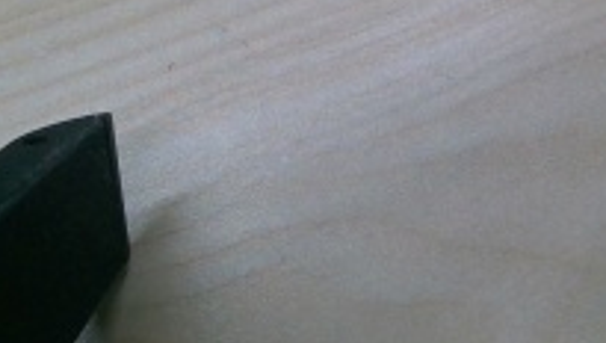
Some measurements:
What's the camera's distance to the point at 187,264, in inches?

Around 4.0in.

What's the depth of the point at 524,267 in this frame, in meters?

0.095m from the camera.

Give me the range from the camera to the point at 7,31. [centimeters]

I'd estimate 12.1cm.

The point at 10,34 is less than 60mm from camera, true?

no

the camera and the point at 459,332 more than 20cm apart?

no

